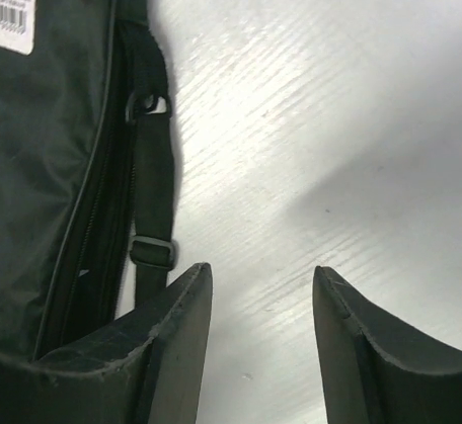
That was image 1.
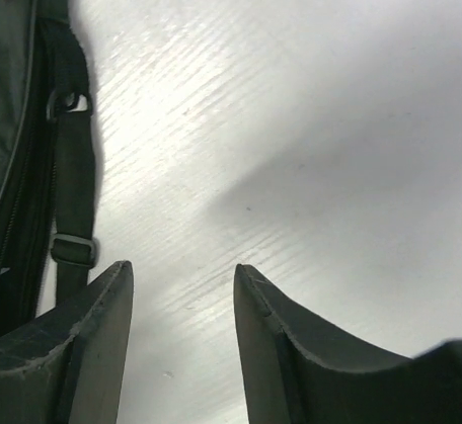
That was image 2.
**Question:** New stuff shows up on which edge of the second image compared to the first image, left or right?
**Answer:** Right.

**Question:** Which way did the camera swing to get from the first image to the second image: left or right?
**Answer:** Right.

